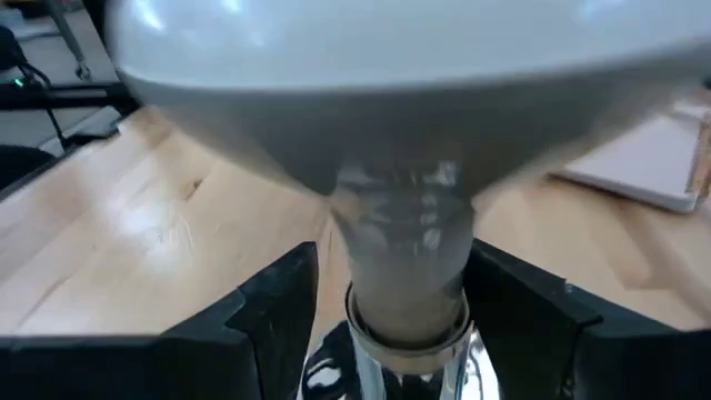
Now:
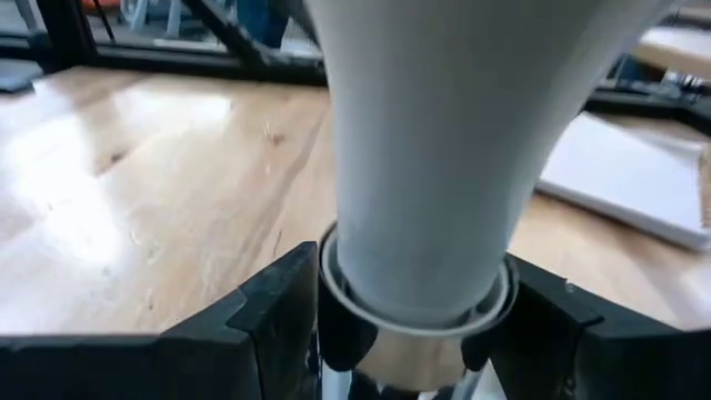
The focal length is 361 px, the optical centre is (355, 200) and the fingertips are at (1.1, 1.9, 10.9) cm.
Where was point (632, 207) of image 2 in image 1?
[630, 182]
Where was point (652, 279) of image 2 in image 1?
[638, 243]
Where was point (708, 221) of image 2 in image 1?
[691, 187]
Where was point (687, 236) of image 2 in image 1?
[672, 201]
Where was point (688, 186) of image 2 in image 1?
[687, 152]
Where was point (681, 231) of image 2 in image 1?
[667, 197]
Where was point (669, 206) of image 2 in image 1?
[660, 174]
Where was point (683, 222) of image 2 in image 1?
[670, 189]
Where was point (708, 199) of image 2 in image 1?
[701, 164]
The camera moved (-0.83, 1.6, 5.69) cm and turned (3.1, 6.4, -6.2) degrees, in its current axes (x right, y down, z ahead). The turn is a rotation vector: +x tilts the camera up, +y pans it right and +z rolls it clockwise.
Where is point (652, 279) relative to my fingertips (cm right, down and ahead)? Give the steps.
Match in image 1: (638, 243)
Lens distortion: small
Without the rotation = (638, 243) rotated by (-3.1, -6.4, 6.2) degrees = (574, 285)
Parallax in x = 574 - 652 = -78 px
Pixels from centre = 574 - 355 = 219 px
Depth = (focal length * move right - pixels from centre * move ahead) / parallax = (361 * (-0.83) - 219 * 5.69) / (-78) = (-299.63 - 1246.11) / (-78) = -1545.74 / (-78) = 19.8 cm
Right of the camera ~ 16.6 cm
Down from the camera ~ 4.4 cm
From the fingertips = (right, down, depth) - fingertips = (16.6, 4.4, 19.8) - (1.1, 1.9, 10.9) = (15.5, 2.5, 8.9) cm
Would the fingertips close on that exact spot? no
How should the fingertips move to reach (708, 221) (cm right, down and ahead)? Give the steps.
Match in image 1: (691, 187)
Lens distortion: small
Without the rotation = (691, 187) rotated by (-3.1, -6.4, 6.2) degrees = (622, 238)
Parallax in x = 622 - 708 = -86 px
Pixels from centre = 622 - 355 = 267 px
Depth = (focal length * move right - pixels from centre * move ahead) / parallax = (361 * (-0.83) - 267 * 5.69) / (-86) = (-299.63 - 1519.23) / (-86) = -1818.86 / (-86) = 21.1 cm
Right of the camera ~ 20.9 cm
Down from the camera ~ 1.3 cm
From the fingertips = (right, down, depth) - fingertips = (20.9, 1.3, 21.1) - (1.1, 1.9, 10.9) = (19.8, -0.6, 10.2) cm
Would the fingertips close on that exact spot? no
